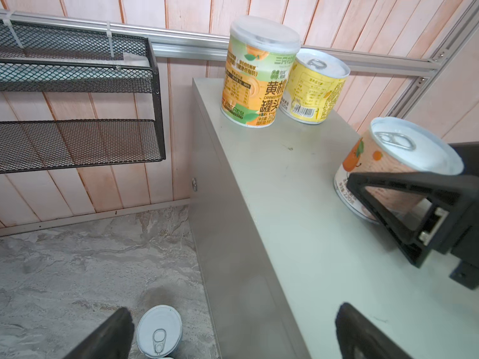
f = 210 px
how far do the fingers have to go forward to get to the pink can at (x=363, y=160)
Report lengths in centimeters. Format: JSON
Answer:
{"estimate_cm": 12}
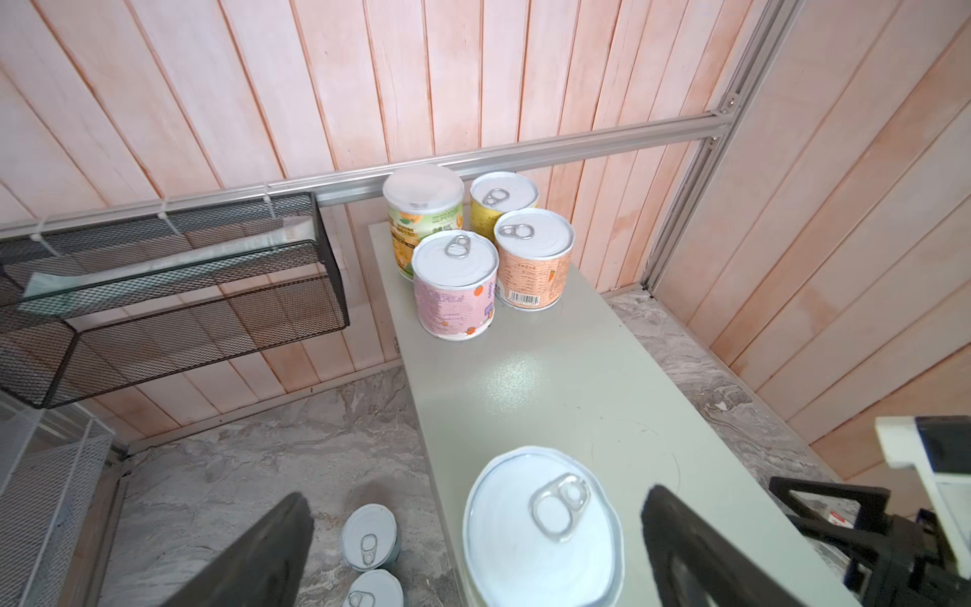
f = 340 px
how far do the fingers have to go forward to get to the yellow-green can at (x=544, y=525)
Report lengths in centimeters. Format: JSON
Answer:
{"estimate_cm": 4}
